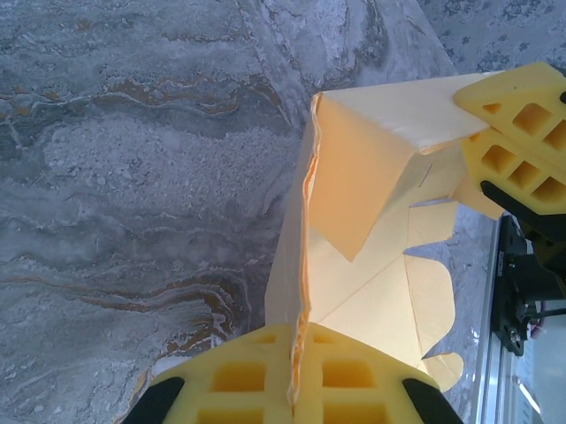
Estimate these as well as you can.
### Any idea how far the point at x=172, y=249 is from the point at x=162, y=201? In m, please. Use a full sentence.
A straight line from the point at x=172, y=249 to the point at x=162, y=201 would be 0.027 m long.

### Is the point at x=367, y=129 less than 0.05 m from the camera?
no

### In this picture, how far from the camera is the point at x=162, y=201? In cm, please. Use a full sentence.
The point at x=162, y=201 has a depth from the camera of 19.1 cm.

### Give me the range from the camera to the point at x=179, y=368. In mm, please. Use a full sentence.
The distance between the lens and the point at x=179, y=368 is 67 mm.

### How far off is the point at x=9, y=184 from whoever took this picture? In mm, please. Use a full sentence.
The point at x=9, y=184 has a depth from the camera of 149 mm.

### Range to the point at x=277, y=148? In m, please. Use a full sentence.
The distance between the lens and the point at x=277, y=148 is 0.257 m.

